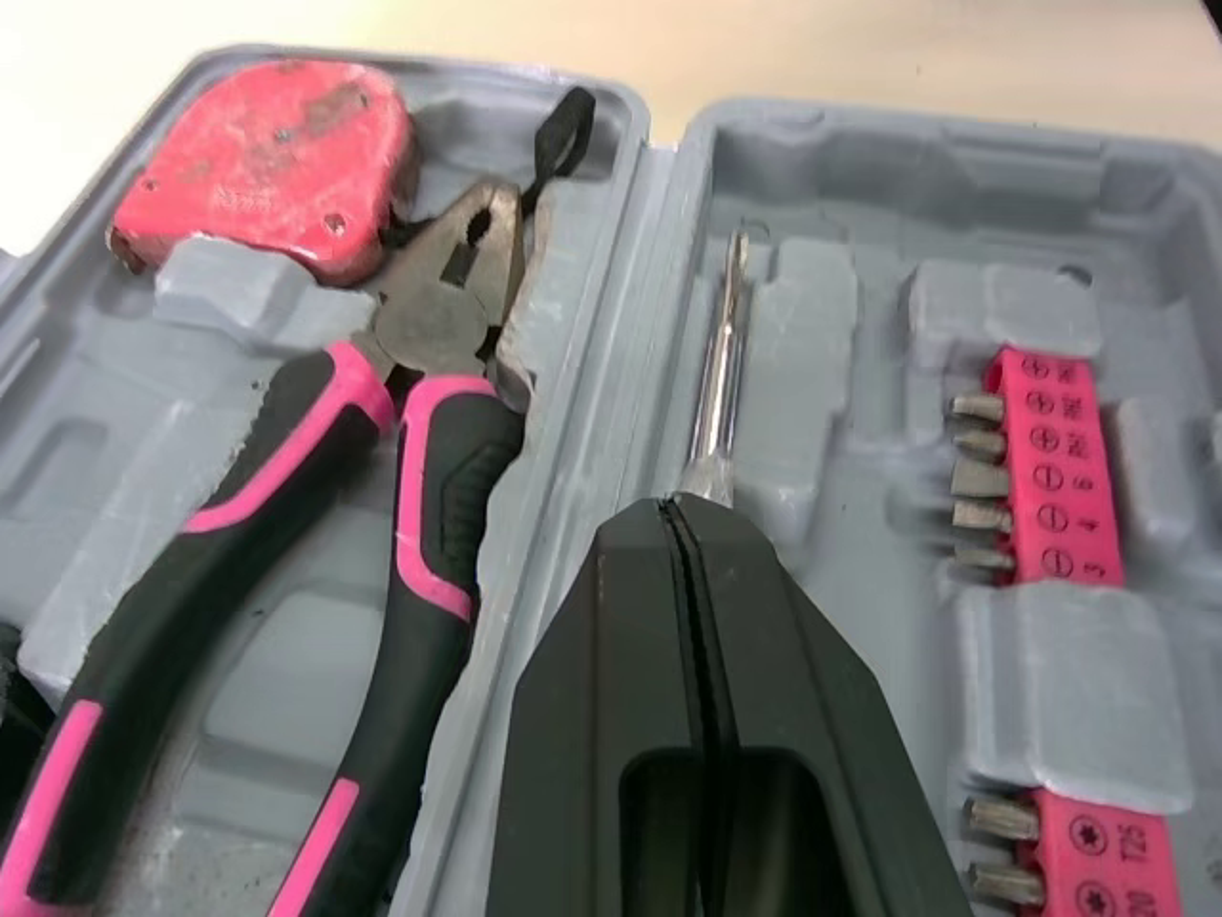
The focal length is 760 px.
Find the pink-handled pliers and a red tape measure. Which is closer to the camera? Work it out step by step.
Pink-handled pliers: at (327, 480), depth ≈ 12.8 cm
Red tape measure: at (266, 172), depth ≈ 16.3 cm
Comparison: 12.8 < 16.3
Closer to the camera: pink-handled pliers
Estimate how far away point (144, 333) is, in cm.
15.1
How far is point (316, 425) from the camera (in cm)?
12.7
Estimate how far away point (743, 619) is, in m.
0.07
